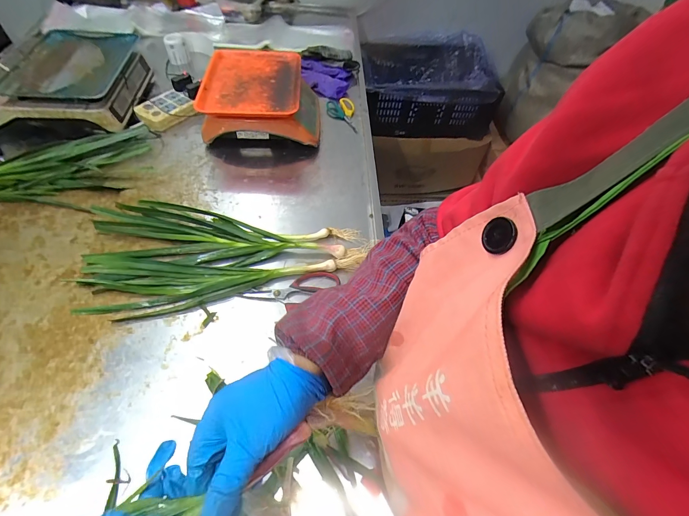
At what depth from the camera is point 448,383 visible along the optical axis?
0.176 meters

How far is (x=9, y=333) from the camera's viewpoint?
0.538 metres

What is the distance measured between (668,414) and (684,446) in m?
0.010

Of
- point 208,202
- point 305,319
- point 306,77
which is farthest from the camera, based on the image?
point 306,77

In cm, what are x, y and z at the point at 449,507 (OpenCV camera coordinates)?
(6.8, 16.0, 20.9)

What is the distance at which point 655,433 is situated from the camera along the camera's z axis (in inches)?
4.95

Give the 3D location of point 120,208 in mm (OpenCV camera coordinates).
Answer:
(-451, -100, 656)

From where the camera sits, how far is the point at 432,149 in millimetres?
1518

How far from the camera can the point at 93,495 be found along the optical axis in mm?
421

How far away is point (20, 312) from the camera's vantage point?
559 millimetres

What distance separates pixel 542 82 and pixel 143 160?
4.714 feet

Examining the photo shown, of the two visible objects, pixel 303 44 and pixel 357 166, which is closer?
pixel 357 166

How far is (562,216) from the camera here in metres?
0.181

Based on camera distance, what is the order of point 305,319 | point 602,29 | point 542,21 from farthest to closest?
1. point 542,21
2. point 602,29
3. point 305,319

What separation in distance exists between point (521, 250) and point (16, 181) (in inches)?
38.70

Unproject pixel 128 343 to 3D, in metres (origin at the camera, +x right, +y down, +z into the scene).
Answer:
(-0.359, 0.142, 0.542)

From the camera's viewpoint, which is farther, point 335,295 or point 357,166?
point 357,166

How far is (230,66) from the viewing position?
85.1cm

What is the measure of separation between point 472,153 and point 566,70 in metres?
0.480

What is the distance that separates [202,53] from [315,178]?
0.692m

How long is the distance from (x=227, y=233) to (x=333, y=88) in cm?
63.1

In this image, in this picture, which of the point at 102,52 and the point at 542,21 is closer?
the point at 102,52

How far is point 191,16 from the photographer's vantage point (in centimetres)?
118.8
